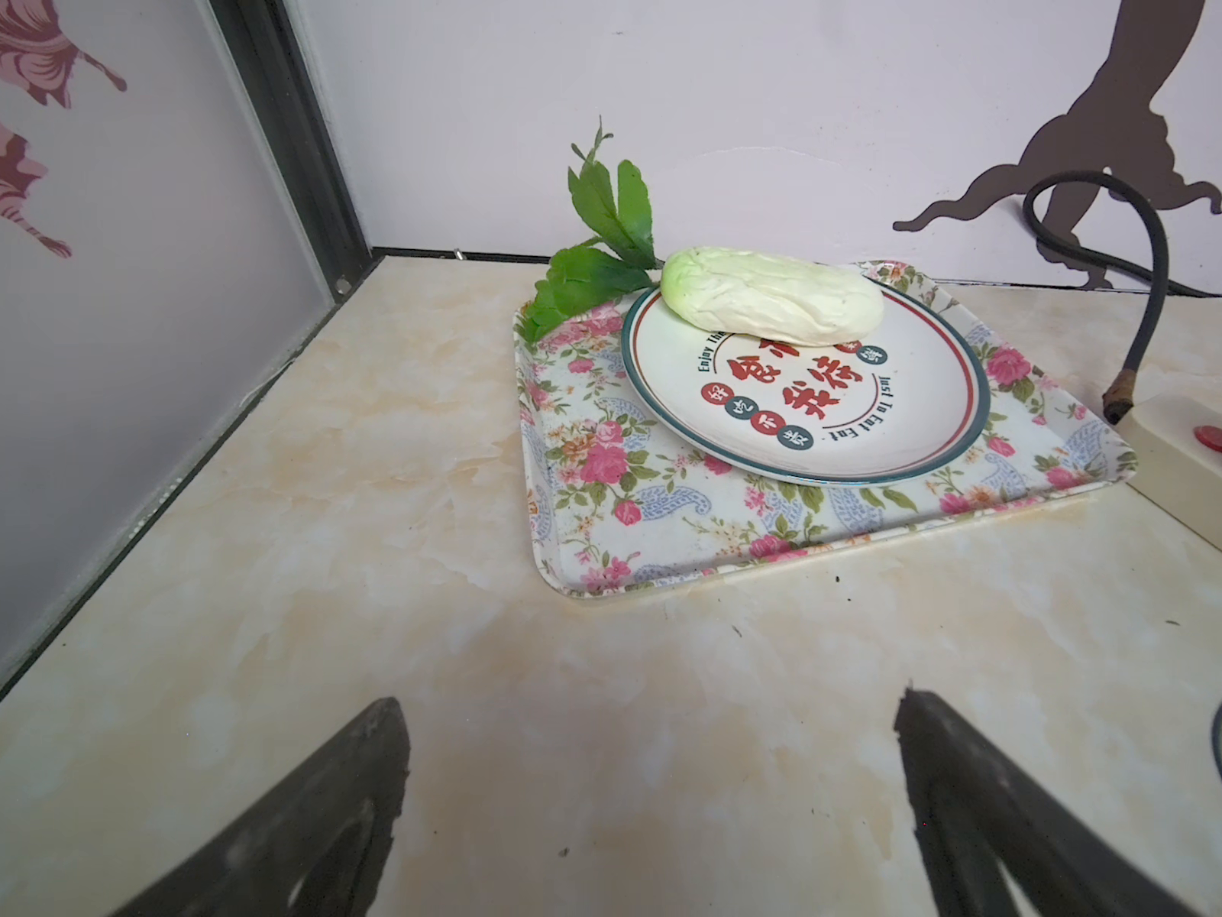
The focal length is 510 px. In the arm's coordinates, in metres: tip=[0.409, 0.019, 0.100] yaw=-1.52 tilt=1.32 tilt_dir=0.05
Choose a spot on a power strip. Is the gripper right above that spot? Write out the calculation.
Power strip: at (1193, 447)
Where the gripper would land: (637, 855)
Gap right in the picture ≈ 0.258 m
Gap up in the picture ≈ 0.139 m
Picture right, in the arm's axes = (cos(yaw), sin(yaw)) = (cos(-1.52), sin(-1.52)) = (0.051, -0.999)
Picture up, in the arm's axes = (-sin(yaw), cos(yaw)) = (0.999, 0.051)
Move = gap right × picture right + gap up × picture up = 0.258 × (0.051, -0.999) + 0.139 × (0.999, 0.051) = (0.152, -0.251) m
Goal = tip + move = (0.409, 0.019) + (0.152, -0.251) = (0.561, -0.232) m
Length of the move = √(0.152² + (-0.251)²) = 0.293 m
Lined up (within 0.02 m)? 0.293 ≥ 0.02, so no
